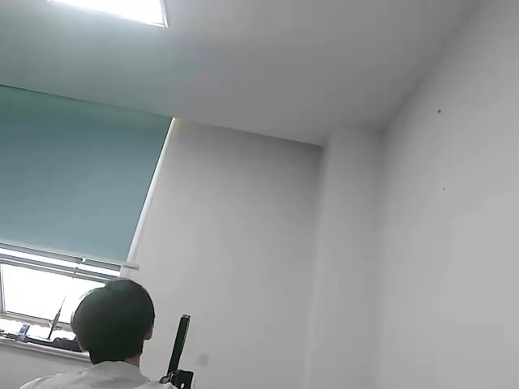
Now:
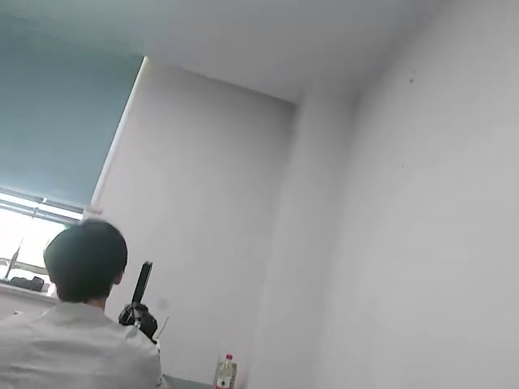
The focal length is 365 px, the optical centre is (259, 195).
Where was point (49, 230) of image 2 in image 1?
[87, 290]
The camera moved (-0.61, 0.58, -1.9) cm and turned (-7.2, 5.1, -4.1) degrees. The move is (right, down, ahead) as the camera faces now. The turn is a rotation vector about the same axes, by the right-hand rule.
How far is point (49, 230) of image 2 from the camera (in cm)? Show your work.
Same point in image 1: (87, 290)
Lens distortion: small
With the camera's turn undone = (87, 290) rotated by (7.2, -5.1, 4.1) degrees = (45, 232)
Disparity in x = 45 - 49 = -4 px, too small to triangulate
Depth by eye ≈ 216.8 cm
